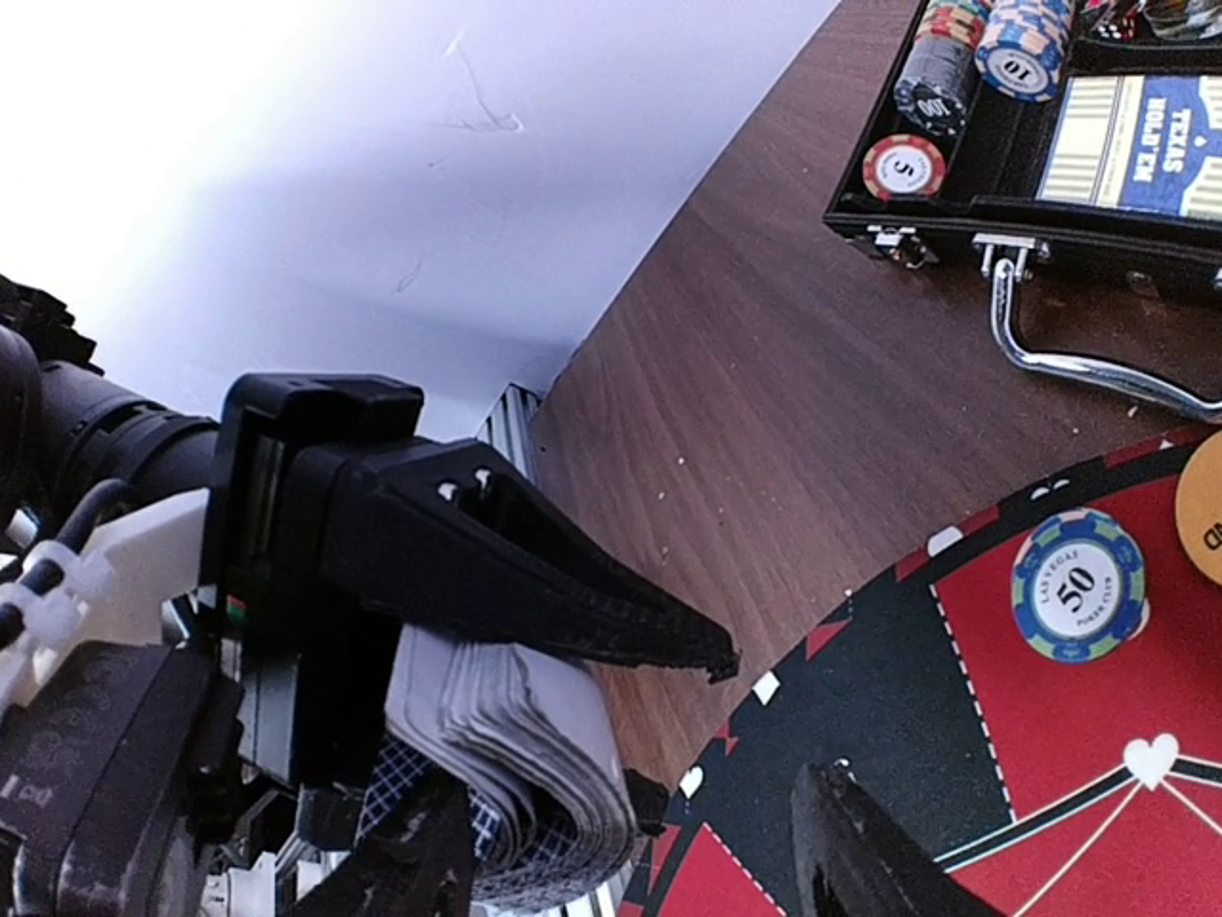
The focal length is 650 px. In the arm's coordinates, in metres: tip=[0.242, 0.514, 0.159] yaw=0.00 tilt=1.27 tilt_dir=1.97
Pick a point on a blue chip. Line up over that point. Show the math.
Blue chip: at (1079, 568)
Going straight down, the gripper lands at: (630, 801)
Gap right in the picture ≈ 0.054 m
Gap up in the picture ≈ 0.050 m
Picture right, in the arm's axes = (cos(yaw), sin(yaw)) = (cos(0.00), sin(0.00)) = (1.000, 0.000)
Picture up, in the arm's axes = (-sin(yaw), cos(yaw)) = (0.000, 1.000)
Move = gap right × picture right + gap up × picture up = 0.054 × (1.000, 0.000) + 0.050 × (0.000, 1.000) = (0.054, 0.050) m
Goal = tip + move = (0.242, 0.514) + (0.054, 0.050) = (0.296, 0.564) m
Length of the move = √(0.054² + 0.050²) = 0.074 m
Lined up before the move (within 0.02 m)? 0.074 ≥ 0.02, so no
